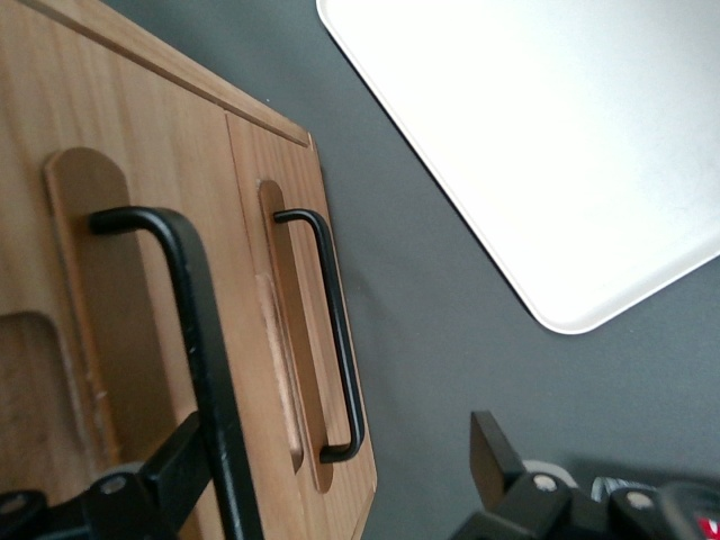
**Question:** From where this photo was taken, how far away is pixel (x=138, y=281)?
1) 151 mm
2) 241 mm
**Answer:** 1

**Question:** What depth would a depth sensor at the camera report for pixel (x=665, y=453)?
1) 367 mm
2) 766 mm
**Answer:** 1

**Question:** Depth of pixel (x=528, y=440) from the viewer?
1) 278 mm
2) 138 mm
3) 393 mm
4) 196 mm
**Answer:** 3

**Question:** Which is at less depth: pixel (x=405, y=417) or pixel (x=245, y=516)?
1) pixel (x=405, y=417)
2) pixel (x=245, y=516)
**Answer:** 2

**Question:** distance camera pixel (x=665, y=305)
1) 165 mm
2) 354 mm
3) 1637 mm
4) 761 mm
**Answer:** 2

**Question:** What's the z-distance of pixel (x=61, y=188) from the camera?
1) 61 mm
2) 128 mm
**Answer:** 2

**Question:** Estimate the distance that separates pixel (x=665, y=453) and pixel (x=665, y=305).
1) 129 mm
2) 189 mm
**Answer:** 1

